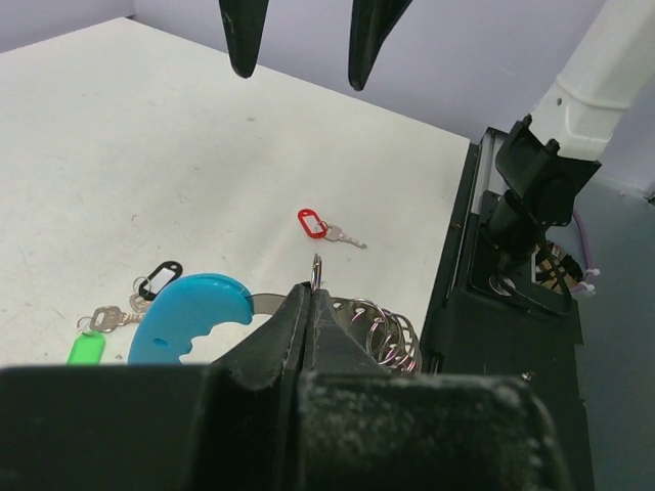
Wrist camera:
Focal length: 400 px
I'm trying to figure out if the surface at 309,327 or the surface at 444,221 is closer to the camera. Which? the surface at 309,327
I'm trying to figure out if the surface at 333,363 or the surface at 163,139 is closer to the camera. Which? the surface at 333,363
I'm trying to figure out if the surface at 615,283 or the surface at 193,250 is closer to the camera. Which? the surface at 193,250
